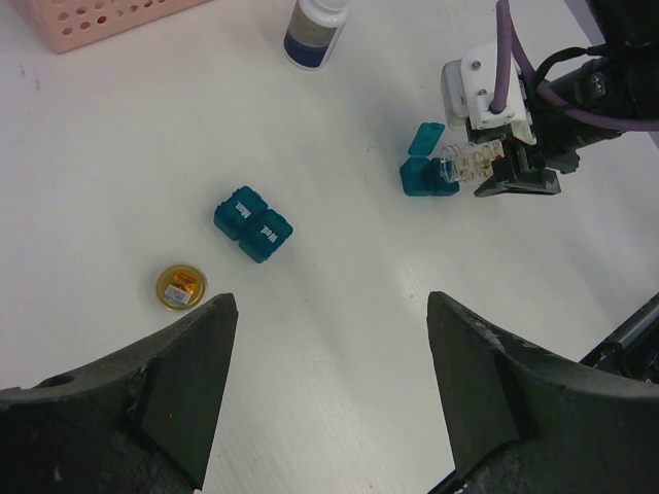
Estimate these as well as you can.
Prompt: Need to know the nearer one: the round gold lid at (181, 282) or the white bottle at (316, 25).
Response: round gold lid

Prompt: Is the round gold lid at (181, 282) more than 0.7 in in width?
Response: Yes

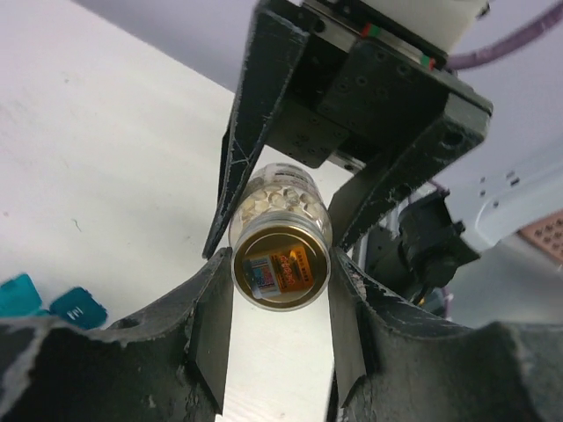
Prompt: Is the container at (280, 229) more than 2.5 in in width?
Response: No

